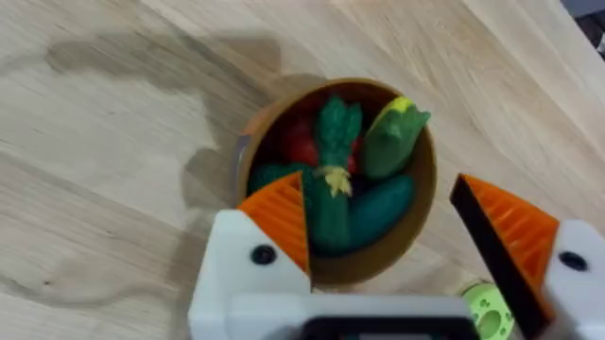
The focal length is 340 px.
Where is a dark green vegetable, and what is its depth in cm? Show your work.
Pixel: (333, 184)
Edges: (326, 252), (340, 100)
Apparent size = √((340 − 326)² + (252 − 100)²) = 153 px
Real size ≈ 10.4 cm
Distance from the camera = focal length × real size / apparent size = 340 × 10.4 / 153 = 23.1 cm
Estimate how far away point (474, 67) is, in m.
0.363
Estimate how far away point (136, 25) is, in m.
0.248
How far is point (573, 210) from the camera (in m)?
0.463
